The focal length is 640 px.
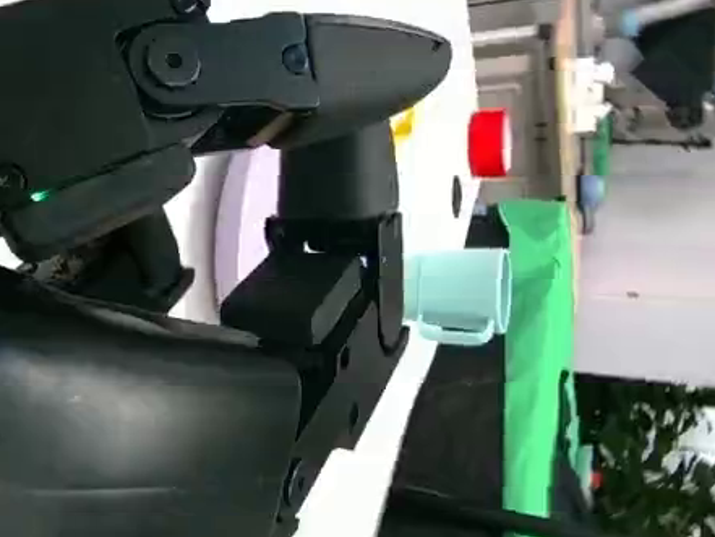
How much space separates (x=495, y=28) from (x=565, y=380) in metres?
1.33

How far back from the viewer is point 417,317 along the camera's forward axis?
23.19 inches

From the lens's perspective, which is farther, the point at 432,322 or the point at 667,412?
the point at 667,412

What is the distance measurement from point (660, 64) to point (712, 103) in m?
0.24

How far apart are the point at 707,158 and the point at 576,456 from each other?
2.20 m

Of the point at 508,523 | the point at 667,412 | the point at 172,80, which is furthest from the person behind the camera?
the point at 667,412

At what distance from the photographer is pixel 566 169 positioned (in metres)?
2.07

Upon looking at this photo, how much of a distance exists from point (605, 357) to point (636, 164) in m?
0.99

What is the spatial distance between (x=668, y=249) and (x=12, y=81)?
2.95 meters

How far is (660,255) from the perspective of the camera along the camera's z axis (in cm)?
268.1

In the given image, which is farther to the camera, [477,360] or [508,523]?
[477,360]

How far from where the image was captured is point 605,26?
8.179ft

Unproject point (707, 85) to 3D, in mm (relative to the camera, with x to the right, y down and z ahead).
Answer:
(1271, -671, 2368)

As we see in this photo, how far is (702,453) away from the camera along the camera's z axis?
4084 millimetres

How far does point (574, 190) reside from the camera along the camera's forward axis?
218.7cm

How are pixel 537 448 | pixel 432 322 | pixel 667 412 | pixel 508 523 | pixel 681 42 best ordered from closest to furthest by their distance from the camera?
pixel 432 322 → pixel 508 523 → pixel 537 448 → pixel 681 42 → pixel 667 412

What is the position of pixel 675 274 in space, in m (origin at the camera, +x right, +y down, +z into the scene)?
(1.246, 0.022, 2.600)

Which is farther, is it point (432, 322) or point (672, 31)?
point (672, 31)

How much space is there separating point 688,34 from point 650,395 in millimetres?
2510

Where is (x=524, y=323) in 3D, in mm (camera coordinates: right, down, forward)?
(267, 88, 1056)

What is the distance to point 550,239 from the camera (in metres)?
1.18

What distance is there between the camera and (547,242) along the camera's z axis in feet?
3.84

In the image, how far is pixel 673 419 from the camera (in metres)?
4.12
